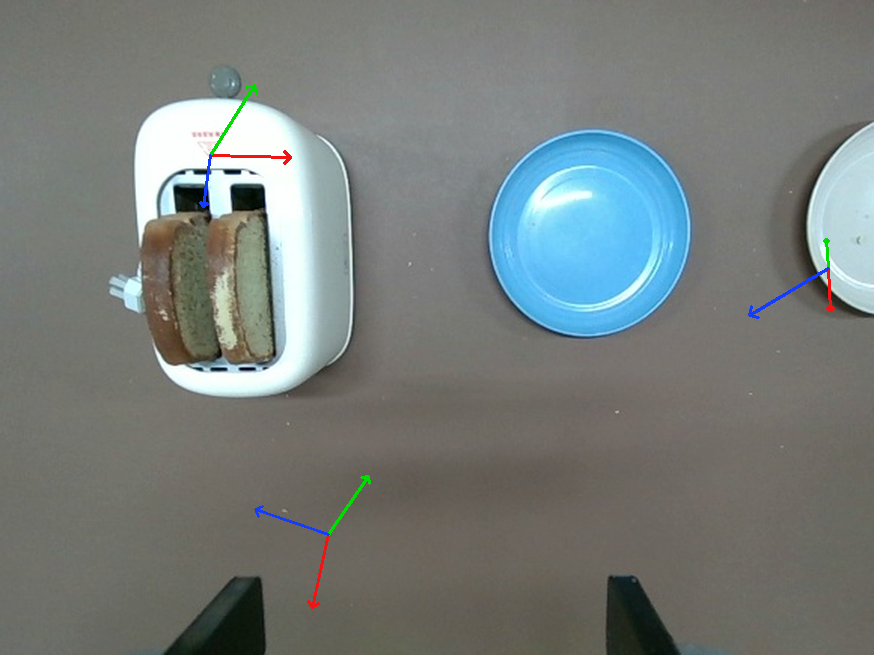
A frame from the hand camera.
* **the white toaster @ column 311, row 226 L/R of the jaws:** left
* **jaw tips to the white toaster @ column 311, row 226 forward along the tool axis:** 0.288 metres
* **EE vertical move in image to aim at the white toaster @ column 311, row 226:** up
